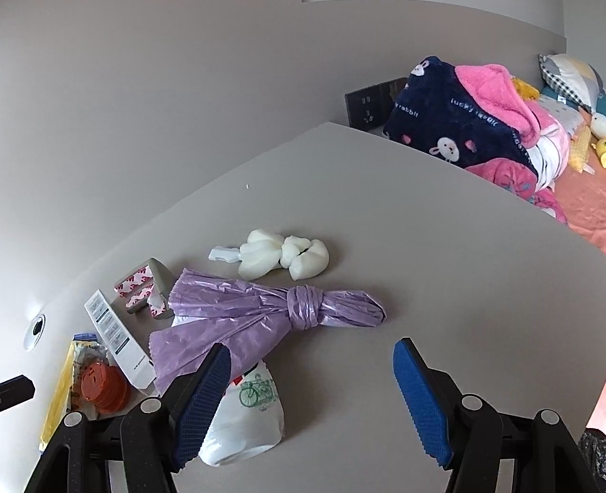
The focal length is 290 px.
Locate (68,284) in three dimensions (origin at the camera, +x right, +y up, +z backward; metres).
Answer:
(-0.353, -0.047, -0.330)

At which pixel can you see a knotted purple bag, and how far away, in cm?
(264, 315), 17.9 cm

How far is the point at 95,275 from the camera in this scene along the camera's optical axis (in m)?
0.326

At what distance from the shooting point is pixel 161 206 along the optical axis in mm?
382

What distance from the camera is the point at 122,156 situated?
31.3 cm

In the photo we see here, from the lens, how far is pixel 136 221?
0.367m

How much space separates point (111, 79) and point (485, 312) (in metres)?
0.451

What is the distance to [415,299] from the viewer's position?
7.97 inches

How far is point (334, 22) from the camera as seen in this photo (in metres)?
0.373

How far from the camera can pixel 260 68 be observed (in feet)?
1.183

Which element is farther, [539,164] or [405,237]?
[539,164]

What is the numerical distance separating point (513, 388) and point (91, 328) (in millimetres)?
399

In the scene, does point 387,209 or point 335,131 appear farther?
point 335,131

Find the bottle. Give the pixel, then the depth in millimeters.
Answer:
[245,417], 134 millimeters

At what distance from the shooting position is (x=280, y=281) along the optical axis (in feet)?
0.800

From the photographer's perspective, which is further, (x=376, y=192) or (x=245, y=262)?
(x=376, y=192)

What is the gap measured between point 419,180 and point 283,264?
184 millimetres

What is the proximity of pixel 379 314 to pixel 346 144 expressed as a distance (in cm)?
28.4

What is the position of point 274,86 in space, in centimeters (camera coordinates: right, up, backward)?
(-4.3, 24.1, -38.8)
